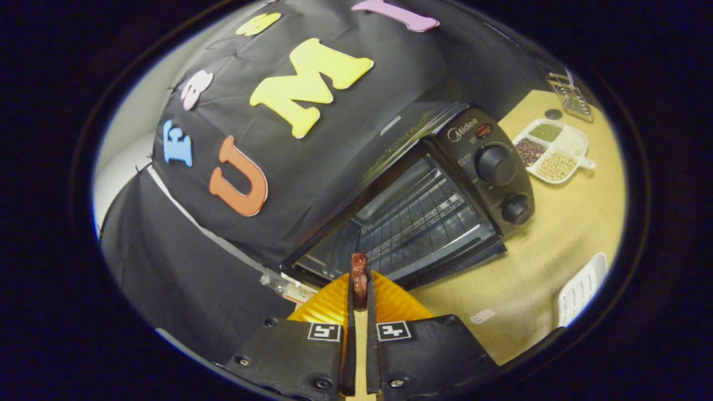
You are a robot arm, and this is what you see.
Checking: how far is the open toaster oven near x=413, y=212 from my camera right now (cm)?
33 cm from the camera.
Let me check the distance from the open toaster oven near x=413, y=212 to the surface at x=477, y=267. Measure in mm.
My estimate is 171 mm.
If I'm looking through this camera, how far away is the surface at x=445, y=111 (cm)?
Looks like 12 cm.
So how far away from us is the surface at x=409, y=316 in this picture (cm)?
Somewhere near 7 cm.
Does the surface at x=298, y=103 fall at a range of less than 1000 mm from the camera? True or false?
true
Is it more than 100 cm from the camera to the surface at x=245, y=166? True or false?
false
